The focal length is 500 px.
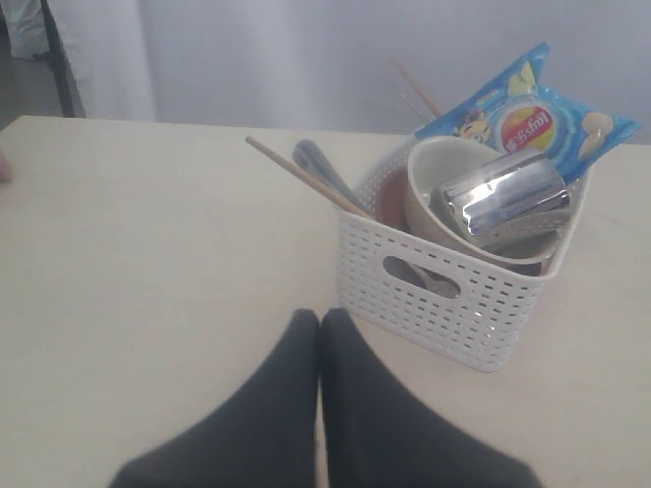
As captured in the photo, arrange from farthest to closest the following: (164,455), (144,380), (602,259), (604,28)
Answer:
1. (604,28)
2. (602,259)
3. (144,380)
4. (164,455)

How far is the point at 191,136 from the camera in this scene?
2.189 feet

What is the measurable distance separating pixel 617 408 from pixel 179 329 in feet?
1.039

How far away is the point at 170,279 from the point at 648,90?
897 mm

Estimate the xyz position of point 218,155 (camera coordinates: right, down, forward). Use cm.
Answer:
(-13.2, -8.3, 62.7)

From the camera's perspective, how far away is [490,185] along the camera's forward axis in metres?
0.351

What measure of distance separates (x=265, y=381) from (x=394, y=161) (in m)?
0.359

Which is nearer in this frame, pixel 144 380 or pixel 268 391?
pixel 268 391

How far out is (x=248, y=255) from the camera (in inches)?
18.14

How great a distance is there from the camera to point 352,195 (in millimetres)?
345

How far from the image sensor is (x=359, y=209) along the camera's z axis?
33.2 centimetres

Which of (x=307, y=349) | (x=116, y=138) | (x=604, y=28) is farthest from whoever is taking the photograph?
(x=604, y=28)

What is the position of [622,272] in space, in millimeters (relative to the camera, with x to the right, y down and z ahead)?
(283, 49, 481)

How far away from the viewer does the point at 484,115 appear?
17.00 inches

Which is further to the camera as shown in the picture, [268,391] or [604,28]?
[604,28]

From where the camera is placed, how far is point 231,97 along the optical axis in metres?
0.876

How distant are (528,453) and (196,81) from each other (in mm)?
751

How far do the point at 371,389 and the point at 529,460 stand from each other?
28.7cm

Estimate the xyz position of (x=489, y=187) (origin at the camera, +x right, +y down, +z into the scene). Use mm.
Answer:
(115, -24, 350)

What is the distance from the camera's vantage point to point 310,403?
77 mm

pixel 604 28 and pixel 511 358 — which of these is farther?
pixel 604 28

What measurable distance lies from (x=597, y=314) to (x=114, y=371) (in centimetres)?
38.5

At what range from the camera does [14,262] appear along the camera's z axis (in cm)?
42.9
